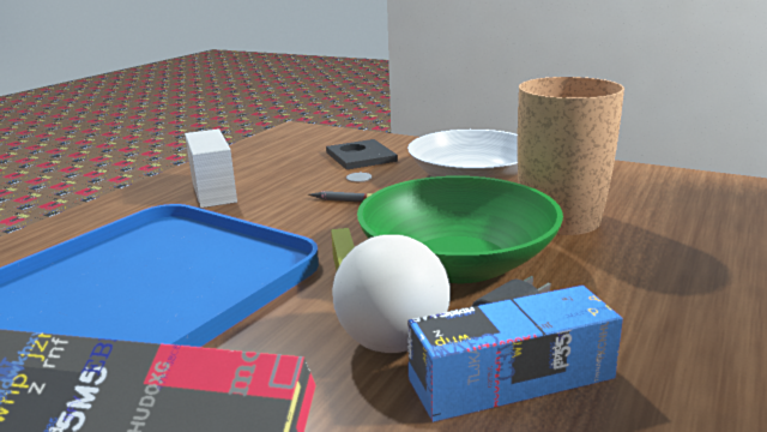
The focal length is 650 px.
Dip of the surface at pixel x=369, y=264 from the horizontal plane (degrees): 36°
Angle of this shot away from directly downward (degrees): 67°
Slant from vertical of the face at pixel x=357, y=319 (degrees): 0°
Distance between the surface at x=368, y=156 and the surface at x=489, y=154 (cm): 12.7 centimetres
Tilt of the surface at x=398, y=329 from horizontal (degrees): 84°
